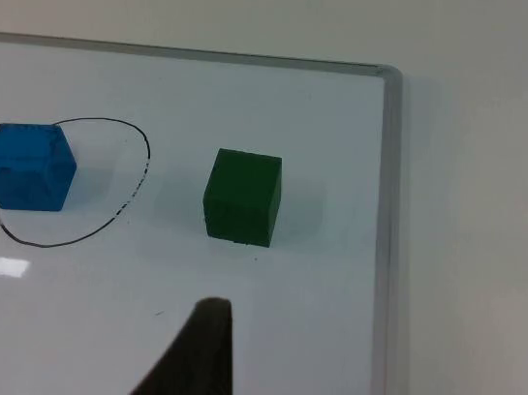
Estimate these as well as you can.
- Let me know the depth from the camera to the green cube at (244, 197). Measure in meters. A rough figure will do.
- 0.41m
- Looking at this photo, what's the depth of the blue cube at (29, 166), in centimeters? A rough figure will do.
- 43cm
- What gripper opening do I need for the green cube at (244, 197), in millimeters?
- 56mm
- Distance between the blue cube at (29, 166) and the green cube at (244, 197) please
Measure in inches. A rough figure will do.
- 6in
